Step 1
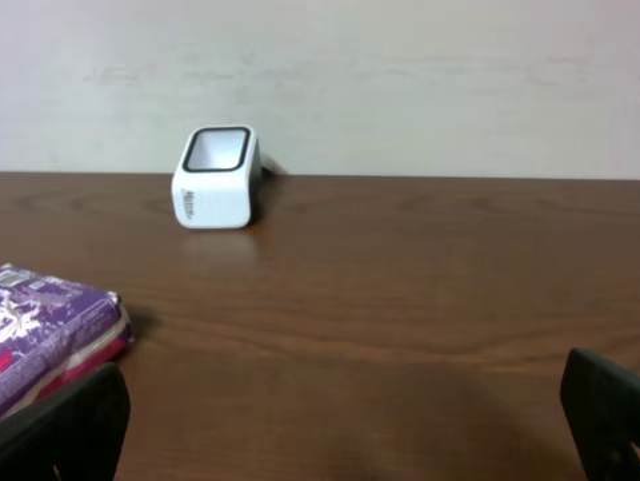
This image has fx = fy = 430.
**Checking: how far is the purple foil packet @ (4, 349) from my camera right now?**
274 mm.

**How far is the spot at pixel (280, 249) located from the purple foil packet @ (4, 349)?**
250 mm.

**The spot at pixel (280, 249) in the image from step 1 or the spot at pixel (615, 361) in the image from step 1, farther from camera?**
The spot at pixel (280, 249) in the image from step 1.

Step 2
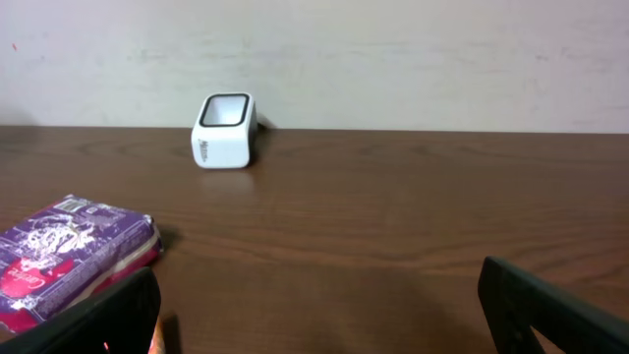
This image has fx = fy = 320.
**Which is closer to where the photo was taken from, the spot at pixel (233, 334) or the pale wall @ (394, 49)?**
The spot at pixel (233, 334).

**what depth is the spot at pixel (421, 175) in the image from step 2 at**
461 mm.

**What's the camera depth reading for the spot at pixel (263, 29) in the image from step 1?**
536 mm.

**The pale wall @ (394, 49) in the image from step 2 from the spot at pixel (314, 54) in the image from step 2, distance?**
133 mm.

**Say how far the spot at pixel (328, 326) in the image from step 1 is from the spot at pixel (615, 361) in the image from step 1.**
214 mm.

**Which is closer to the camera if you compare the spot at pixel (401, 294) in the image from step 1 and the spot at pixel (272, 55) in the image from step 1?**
The spot at pixel (401, 294) in the image from step 1.

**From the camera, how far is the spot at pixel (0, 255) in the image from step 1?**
484 mm.

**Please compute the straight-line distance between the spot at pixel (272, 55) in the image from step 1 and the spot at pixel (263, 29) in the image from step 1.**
31 mm.

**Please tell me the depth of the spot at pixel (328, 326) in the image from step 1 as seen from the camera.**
356 mm.

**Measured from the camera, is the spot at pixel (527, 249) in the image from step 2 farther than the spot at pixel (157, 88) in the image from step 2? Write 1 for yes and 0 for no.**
0

